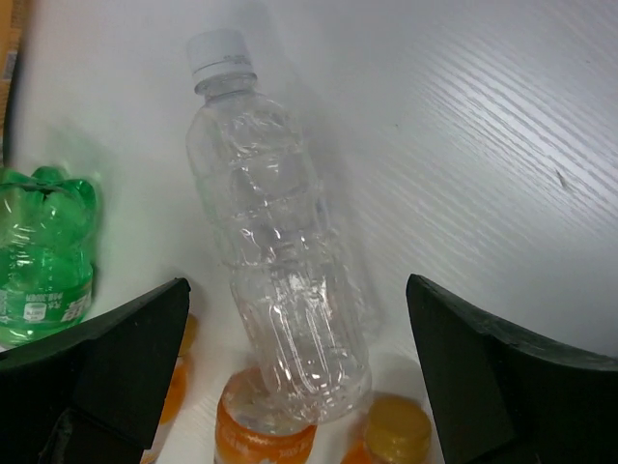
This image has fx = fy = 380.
- estimated depth of pixel [127, 68]: 236mm.
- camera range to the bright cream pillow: Can't see any bright cream pillow.
- depth reading for pixel [302, 14]: 207mm.
- the orange bottle seen at [266, 435] depth value: 215mm.
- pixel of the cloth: Cloth not visible.
